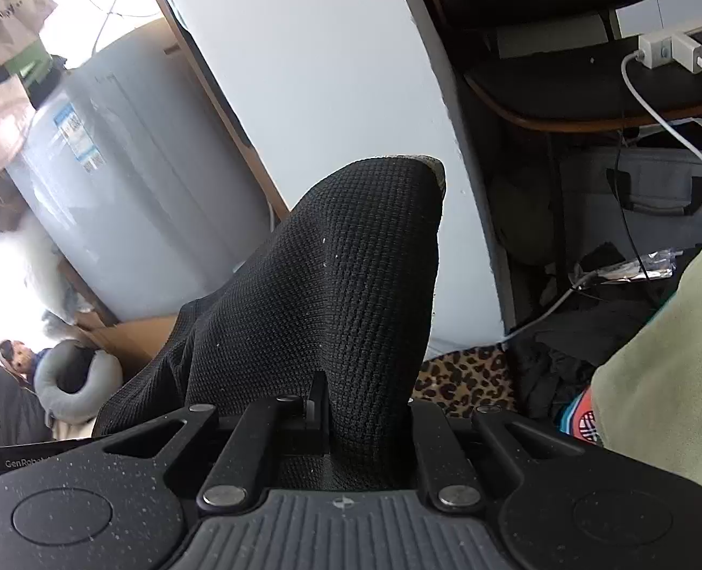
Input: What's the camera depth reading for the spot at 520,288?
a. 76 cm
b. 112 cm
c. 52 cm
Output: a.
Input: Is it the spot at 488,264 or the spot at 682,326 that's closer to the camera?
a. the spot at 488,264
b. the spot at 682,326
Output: b.
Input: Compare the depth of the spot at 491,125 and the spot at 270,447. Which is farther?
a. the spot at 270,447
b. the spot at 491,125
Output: b.
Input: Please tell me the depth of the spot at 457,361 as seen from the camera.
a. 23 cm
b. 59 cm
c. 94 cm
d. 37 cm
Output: b.
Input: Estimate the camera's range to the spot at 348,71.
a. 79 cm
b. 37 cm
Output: b.
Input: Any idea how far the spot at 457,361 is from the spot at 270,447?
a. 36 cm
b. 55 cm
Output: b.
